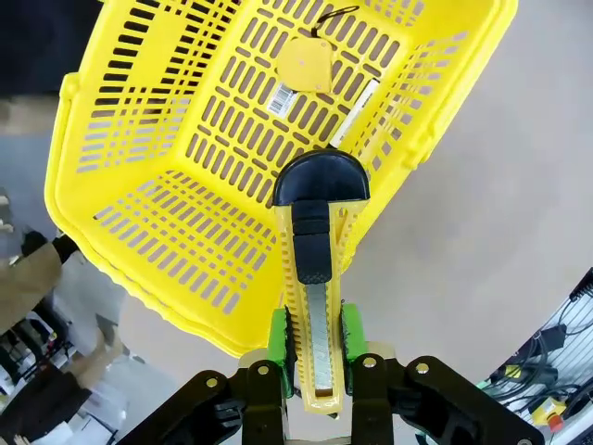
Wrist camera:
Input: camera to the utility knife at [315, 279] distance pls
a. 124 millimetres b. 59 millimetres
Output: a. 124 millimetres
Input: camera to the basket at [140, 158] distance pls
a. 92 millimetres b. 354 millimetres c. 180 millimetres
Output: b. 354 millimetres
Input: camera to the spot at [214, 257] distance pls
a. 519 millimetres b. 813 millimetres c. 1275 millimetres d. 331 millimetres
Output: d. 331 millimetres
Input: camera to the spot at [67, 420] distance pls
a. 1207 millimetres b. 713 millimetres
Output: a. 1207 millimetres
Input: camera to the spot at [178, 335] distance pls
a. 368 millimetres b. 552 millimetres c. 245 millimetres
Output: b. 552 millimetres
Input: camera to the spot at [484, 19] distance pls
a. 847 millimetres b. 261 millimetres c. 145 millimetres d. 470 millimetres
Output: c. 145 millimetres
